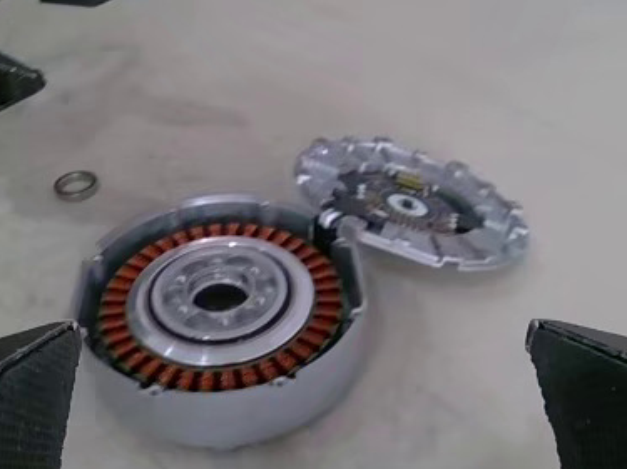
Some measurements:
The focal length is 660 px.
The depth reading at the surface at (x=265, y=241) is 22.8 cm.
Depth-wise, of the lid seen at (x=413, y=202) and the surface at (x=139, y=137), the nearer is the lid seen at (x=413, y=202).
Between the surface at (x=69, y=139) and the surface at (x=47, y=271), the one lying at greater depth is the surface at (x=69, y=139).
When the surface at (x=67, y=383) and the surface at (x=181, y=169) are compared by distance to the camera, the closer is the surface at (x=67, y=383).
